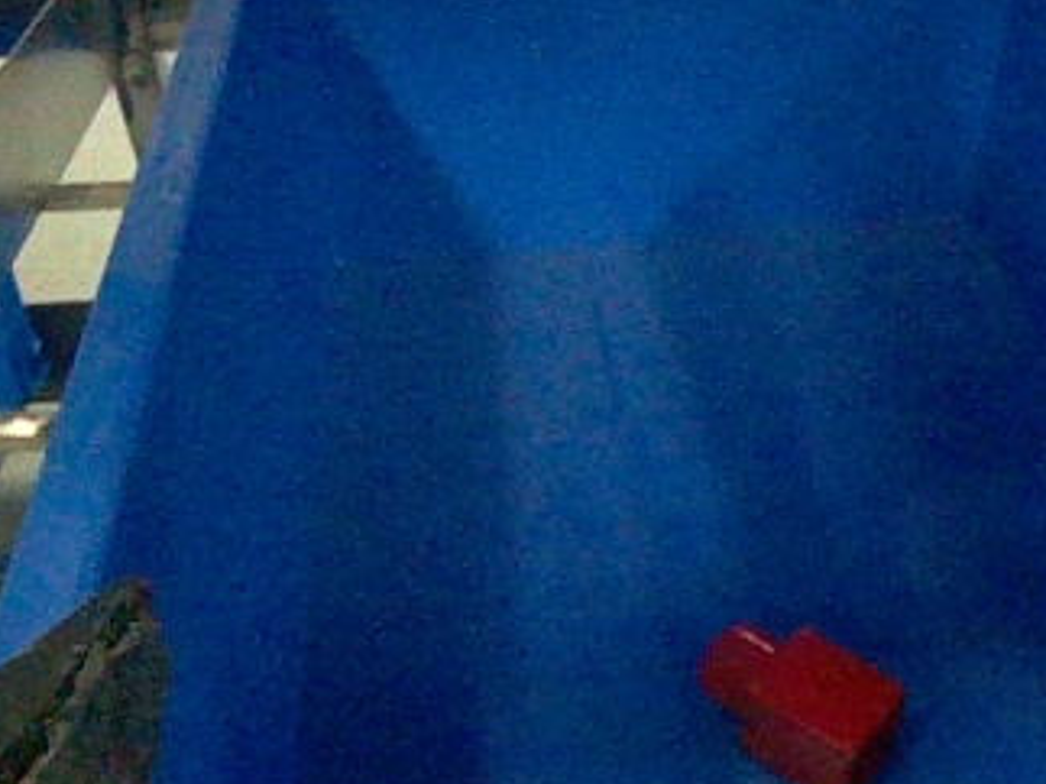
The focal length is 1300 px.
A grasp on the red block at (811, 707) requires a jaw opening of about 0.06 m.
From the viewpoint of this photo, the red block at (811, 707) is 0.37 m away.
